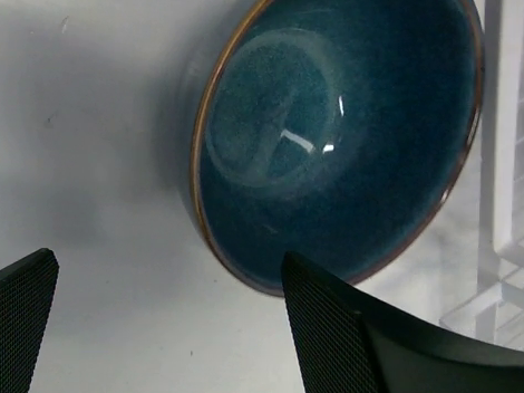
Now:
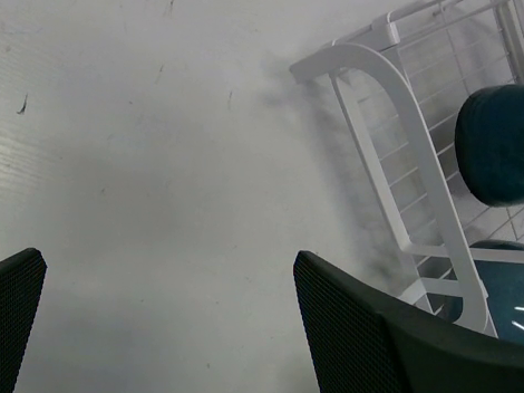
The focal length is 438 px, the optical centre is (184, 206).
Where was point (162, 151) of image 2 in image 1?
[158, 57]
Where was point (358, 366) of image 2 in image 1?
on the gripper
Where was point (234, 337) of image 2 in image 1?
[229, 323]
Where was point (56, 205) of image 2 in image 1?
out of view
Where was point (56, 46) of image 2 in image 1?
out of view
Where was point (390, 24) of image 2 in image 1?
out of view
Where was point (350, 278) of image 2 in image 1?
on the gripper
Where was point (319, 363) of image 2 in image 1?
on the gripper
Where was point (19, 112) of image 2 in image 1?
out of view
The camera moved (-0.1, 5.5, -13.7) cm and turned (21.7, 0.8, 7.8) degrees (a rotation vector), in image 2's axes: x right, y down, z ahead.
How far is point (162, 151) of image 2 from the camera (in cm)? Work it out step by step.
Same point in image 1: (158, 57)
Lens distortion: small
Corrected for the turn = (158, 57) rotated by (-21.7, -0.8, -7.8) degrees = (145, 233)
Disparity in y = 233 − 151 = 82 px
Pixels from centre = 233 − 206 = 27 px
Depth = (focal length × move down − pixels from centre × move ahead) / disparity = (438 × 5.5 − 27 × (-13.7)) / 82 = (2409 − (-369.9)) / 82 = 2778.9 / 82 = 33.9 cm
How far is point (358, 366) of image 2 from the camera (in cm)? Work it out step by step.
Same point in image 1: it moves with the camera, so can't triangulate
Depth ≈ 9.5 cm
